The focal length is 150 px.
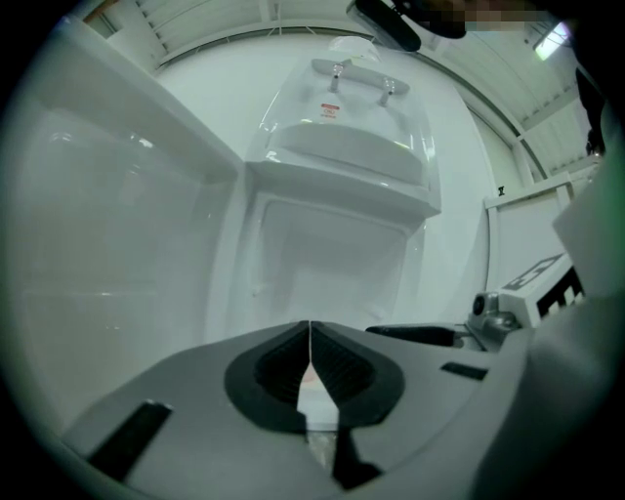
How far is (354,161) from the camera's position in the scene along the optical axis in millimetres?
161

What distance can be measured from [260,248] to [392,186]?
20.2cm

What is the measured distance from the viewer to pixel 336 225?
1.131ft

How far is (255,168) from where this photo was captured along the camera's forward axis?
17.2 centimetres

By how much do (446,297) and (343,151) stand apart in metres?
0.668

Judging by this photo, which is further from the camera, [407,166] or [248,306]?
[248,306]

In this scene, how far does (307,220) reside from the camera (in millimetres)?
330

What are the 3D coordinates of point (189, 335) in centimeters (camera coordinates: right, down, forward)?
(-15.0, 10.5, 13.3)

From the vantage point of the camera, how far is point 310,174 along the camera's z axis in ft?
0.565

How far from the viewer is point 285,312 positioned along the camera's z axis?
0.340 m

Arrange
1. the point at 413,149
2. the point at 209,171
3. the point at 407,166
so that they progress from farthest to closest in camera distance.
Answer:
the point at 413,149, the point at 407,166, the point at 209,171

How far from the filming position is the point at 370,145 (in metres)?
0.146

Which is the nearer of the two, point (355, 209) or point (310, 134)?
point (310, 134)

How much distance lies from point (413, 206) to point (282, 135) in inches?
8.02

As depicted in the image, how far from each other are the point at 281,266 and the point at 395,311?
253 mm

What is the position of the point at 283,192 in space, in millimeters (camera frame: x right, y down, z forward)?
(-42, -81, 202)

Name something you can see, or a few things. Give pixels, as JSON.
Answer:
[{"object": "red-white sticker", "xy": [330, 109]}]

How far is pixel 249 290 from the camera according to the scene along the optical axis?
7.95 inches
